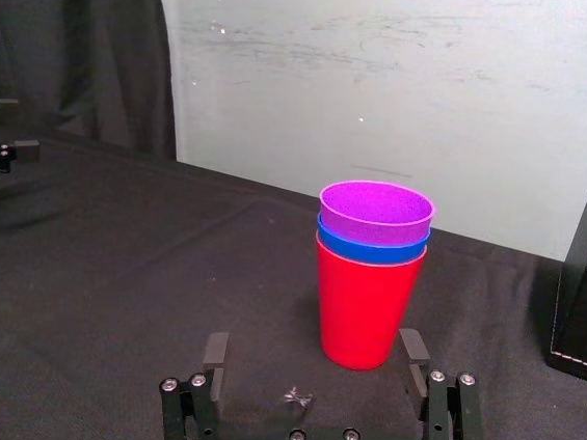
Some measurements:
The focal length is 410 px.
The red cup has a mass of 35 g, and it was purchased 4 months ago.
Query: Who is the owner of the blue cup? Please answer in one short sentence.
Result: The photo does not show who owns the blue cup.
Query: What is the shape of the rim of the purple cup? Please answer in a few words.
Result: Round, like a circle
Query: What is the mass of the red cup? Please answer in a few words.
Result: 35 g
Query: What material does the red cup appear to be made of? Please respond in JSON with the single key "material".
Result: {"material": "plastic"}
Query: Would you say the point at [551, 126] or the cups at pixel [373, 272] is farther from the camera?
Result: The point at [551, 126].
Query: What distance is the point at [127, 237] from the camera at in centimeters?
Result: 39.5 centimeters.
